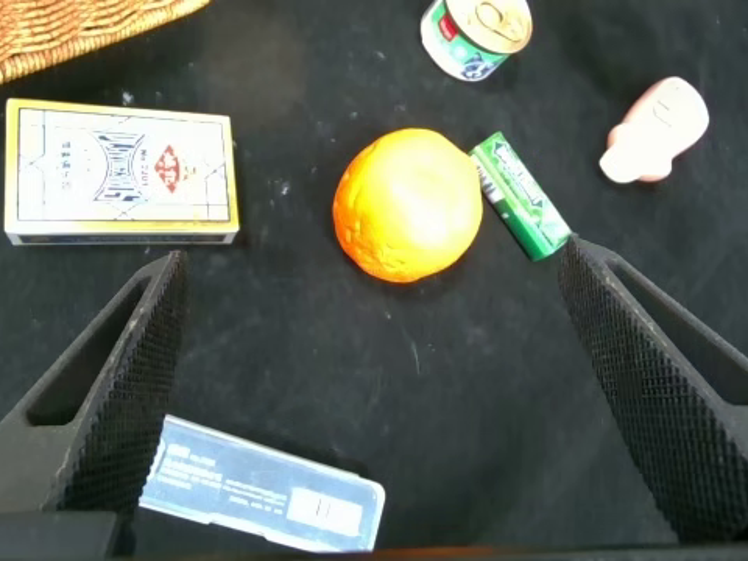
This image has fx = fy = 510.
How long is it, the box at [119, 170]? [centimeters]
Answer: 9.4
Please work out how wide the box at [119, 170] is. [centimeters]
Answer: 6.3
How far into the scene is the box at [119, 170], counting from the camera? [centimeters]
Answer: 22.3
